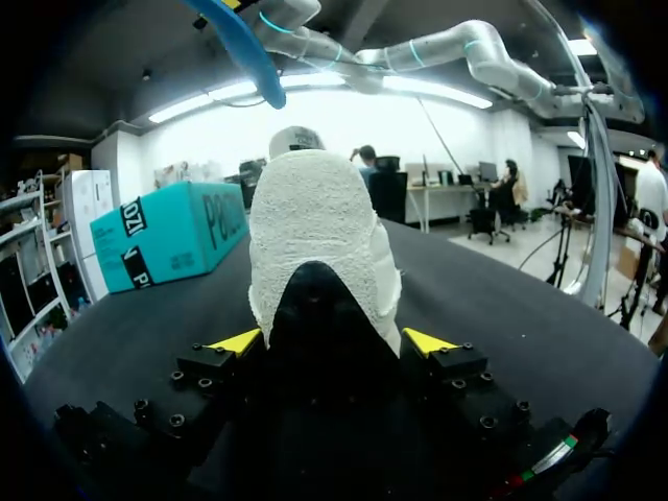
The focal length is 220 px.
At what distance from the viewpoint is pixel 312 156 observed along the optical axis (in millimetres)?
94

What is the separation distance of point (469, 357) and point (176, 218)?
0.383 meters

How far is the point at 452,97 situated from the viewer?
2834mm

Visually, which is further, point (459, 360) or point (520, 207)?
point (520, 207)

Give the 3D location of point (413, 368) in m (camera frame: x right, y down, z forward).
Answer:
(0.035, 0.050, 0.085)

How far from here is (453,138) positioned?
10.668ft

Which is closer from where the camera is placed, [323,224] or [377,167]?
[323,224]

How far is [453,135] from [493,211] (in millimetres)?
1881

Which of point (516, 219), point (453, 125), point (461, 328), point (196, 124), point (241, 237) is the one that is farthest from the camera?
point (453, 125)

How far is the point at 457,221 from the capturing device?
368.4cm

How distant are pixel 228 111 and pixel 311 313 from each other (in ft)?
11.851

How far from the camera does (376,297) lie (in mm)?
93

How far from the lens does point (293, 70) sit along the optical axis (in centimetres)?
210.1

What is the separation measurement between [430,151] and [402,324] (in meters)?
3.959

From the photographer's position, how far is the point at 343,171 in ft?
0.313

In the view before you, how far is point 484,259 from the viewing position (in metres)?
0.247

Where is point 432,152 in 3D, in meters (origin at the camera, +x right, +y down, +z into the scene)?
(1.707, -1.799, 3.265)

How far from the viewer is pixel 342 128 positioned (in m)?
2.920

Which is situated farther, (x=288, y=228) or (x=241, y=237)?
(x=241, y=237)

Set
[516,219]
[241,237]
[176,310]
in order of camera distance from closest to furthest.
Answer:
[176,310] → [241,237] → [516,219]

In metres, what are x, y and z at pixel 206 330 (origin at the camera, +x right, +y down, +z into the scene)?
(-0.119, 0.069, 0.171)

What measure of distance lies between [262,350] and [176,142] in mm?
3840

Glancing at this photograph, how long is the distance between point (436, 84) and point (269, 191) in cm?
395.2
